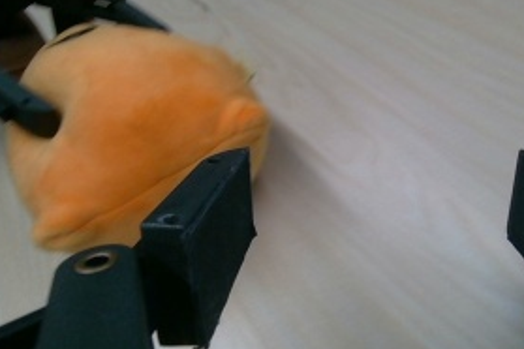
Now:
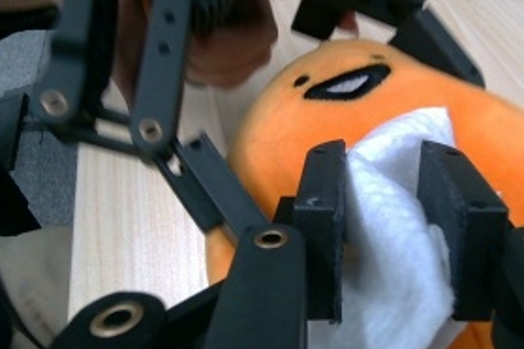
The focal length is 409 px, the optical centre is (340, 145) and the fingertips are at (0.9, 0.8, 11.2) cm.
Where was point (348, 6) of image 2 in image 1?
[87, 15]
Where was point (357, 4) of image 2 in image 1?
[89, 11]
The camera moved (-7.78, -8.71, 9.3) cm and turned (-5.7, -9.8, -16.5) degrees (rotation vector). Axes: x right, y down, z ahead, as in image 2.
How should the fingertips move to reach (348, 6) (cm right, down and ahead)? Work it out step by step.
In image 1: (87, 15)
Lens distortion: small
Corrected for the turn = (87, 15) rotated by (5.7, 9.8, 16.5) degrees = (216, -74)
Disparity in x = 216 − 348 = -132 px
Pixels from centre = 216 − 340 = -124 px
Depth = (focal length × move right − pixels from centre × move ahead) ÷ disparity = (409 × (-7.78) − (-124) × 9.3) ÷ (-132) = (-3182.02 − (-1153.2)) ÷ (-132) = -2028.82 ÷ (-132) = 15.4 cm
Right of the camera = (x − centre x) × depth ÷ focal length = (348 − 340) × 15.4 ÷ 409 = 0.3 cm
Down from the camera = (y − centre y) × depth ÷ focal length = (6 − 145) × 15.4 ÷ 409 = -5.2 cm
Offset = (right, down, depth) − fingertips = (0.3, -5.2, 15.4) − (0.9, 0.8, 11.2) = (-0.6, -6.0, 4.2) cm
Between the fingers? no
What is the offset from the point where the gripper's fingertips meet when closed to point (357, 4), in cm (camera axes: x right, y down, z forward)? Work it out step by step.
In image 1: (89, 11)
Lens distortion: small
Corrected for the turn = (89, 11) rotated by (5.7, 9.8, 16.5) degrees = (218, -78)
Disparity in x = 218 − 357 = -139 px
Pixels from centre = 218 − 340 = -122 px
Depth = (focal length × move right − pixels from centre × move ahead) ÷ disparity = (409 × (-7.78) − (-122) × 9.3) ÷ (-139) = (-3182.02 − (-1134.6)) ÷ (-139) = -2047.42 ÷ (-139) = 14.7 cm
Right of the camera = (x − centre x) × depth ÷ focal length = (357 − 340) × 14.7 ÷ 409 = 0.6 cm
Down from the camera = (y − centre y) × depth ÷ focal length = (4 − 145) × 14.7 ÷ 409 = -5.1 cm
Offset = (right, down, depth) − fingertips = (0.6, -5.1, 14.7) − (0.9, 0.8, 11.2) = (-0.3, -5.9, 3.5) cm
Between the fingers? no
